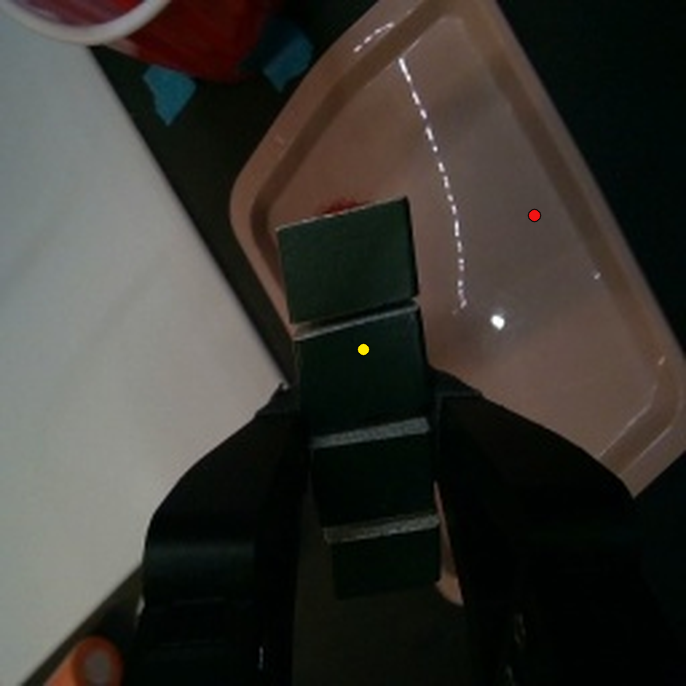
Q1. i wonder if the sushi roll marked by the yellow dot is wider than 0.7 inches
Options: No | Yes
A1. Yes

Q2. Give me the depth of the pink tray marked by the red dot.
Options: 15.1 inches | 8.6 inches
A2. 8.6 inches

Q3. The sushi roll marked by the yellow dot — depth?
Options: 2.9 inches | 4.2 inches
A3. 4.2 inches

